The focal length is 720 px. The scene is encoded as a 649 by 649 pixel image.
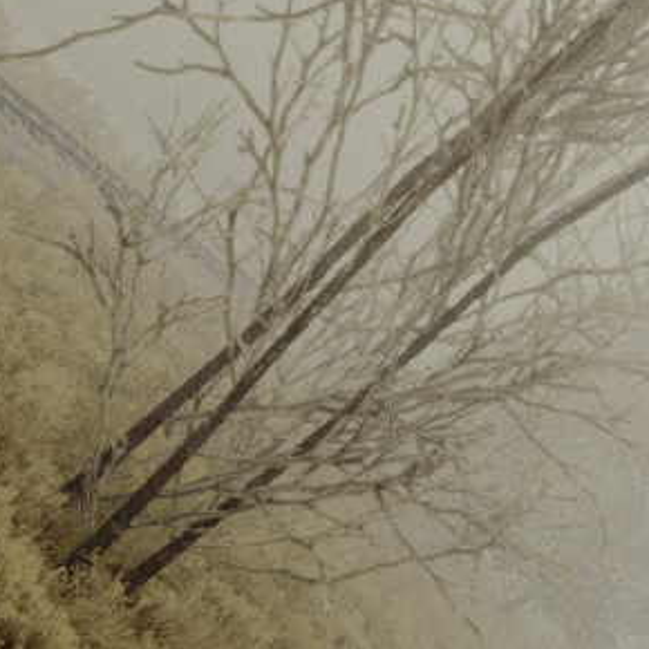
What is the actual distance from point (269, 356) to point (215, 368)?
1240mm

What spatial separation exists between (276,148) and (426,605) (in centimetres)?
1329

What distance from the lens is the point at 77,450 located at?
24.3 feet

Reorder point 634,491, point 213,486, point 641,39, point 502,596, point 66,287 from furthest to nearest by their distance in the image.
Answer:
point 502,596 > point 634,491 > point 66,287 > point 213,486 > point 641,39

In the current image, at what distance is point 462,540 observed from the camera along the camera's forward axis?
6.29m

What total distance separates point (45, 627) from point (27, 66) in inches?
814

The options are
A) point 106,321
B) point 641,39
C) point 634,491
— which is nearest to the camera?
point 641,39

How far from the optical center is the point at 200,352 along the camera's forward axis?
48.6ft

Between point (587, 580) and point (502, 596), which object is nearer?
point (587, 580)

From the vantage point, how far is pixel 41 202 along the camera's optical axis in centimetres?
1353

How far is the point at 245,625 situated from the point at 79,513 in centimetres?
210

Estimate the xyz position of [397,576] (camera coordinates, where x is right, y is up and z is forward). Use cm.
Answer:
(154, -526, 1469)

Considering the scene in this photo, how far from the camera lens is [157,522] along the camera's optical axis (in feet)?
19.1

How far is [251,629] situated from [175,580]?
935mm

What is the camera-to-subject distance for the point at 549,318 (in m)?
10.4

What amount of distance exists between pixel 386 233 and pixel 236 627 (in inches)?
170

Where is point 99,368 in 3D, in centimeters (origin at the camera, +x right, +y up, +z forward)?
(-291, -59, 939)

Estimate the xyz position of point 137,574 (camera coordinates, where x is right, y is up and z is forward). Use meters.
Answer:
(-1.58, -2.14, 6.09)

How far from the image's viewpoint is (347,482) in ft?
17.6

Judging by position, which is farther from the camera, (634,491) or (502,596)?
(502,596)

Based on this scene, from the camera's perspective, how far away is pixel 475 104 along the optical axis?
231 inches
